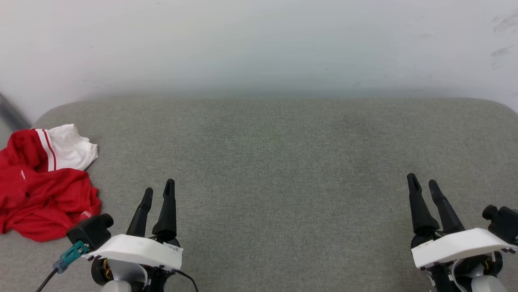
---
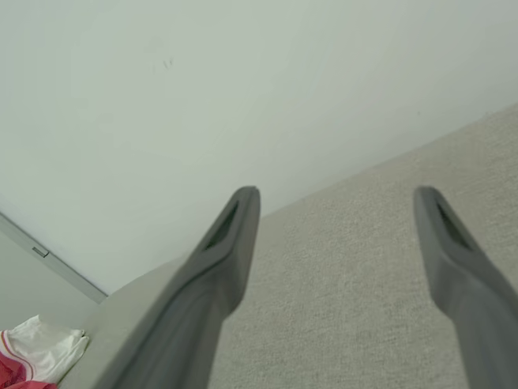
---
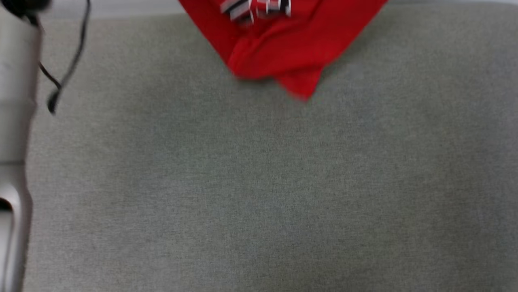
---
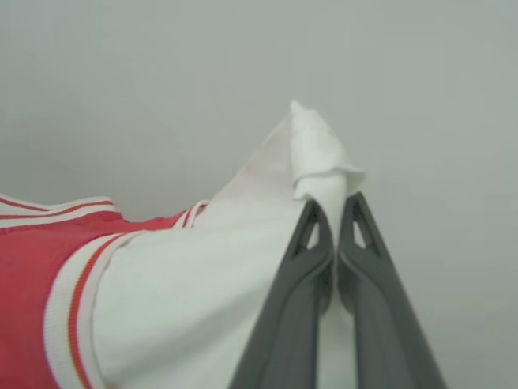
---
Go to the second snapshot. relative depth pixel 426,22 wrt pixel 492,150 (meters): 0.176
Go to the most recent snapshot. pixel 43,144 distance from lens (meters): 0.486
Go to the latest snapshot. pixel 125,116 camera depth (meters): 0.453
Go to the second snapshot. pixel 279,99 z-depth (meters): 0.649
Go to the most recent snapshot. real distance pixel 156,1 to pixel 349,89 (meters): 0.210
